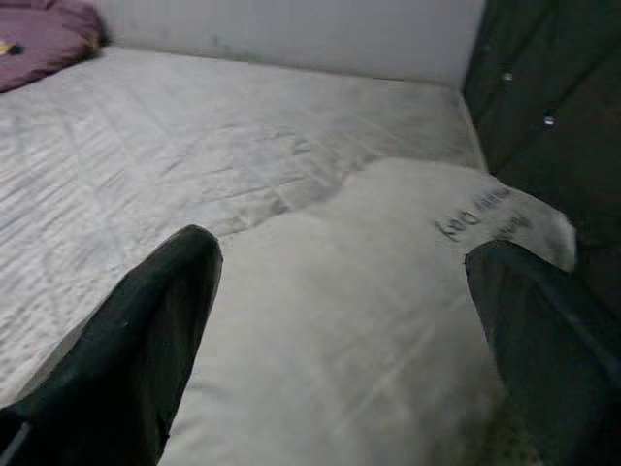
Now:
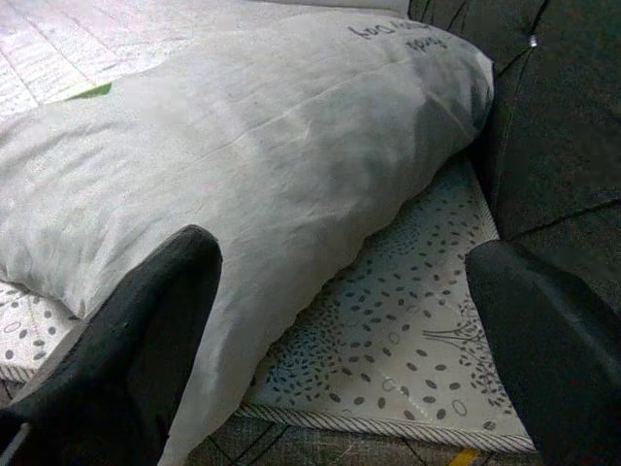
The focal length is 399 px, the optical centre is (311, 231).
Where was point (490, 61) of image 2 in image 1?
[572, 228]
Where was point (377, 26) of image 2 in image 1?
[463, 215]
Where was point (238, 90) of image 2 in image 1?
[333, 347]
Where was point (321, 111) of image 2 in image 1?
[418, 374]
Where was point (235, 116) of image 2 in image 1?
[333, 391]
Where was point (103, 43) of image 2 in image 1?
[167, 129]
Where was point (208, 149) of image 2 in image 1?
[309, 444]
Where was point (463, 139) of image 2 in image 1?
hidden
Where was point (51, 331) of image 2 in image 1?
out of view
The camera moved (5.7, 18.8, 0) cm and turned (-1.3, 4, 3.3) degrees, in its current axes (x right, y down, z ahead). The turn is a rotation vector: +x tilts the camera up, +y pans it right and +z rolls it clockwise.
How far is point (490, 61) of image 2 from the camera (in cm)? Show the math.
Same point in image 1: (572, 228)
Lens distortion: small
Without the rotation = (572, 228) rotated by (1.3, -4, -3.3) degrees = (533, 206)
Parallax in y = 206 - 61 = 145 px
Pixels from centre = 206 - 231 = -25 px
Depth = (focal length × move down - pixels from centre × move ahead) / parallax = (399 × 18.8 - (-25) × 0) / 145 = (7501.2 - 0) / 145 = 7501.2 / 145 = 51.7 cm
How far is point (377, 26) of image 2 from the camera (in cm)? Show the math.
Same point in image 1: (463, 215)
Lens distortion: small
Without the rotation = (463, 215) rotated by (1.3, -4, -3.3) degrees = (431, 199)
Parallax in y = 199 - 26 = 173 px
Pixels from centre = 199 - 231 = -32 px
Depth = (focal length × move down - pixels from centre × move ahead) / parallax = (399 × 18.8 - (-32) × 0) / 173 = (7501.2 - 0) / 173 = 7501.2 / 173 = 43.4 cm
